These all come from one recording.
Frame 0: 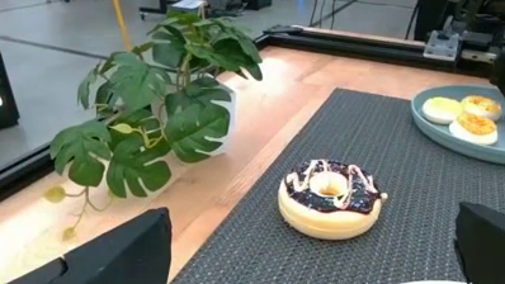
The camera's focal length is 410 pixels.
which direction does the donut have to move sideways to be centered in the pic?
Left
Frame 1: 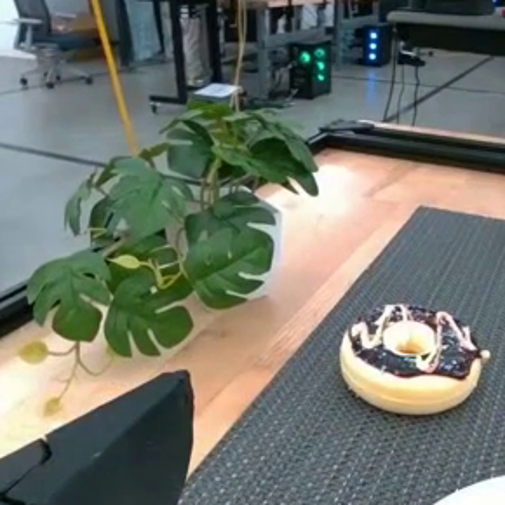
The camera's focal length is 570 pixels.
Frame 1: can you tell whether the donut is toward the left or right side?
Right
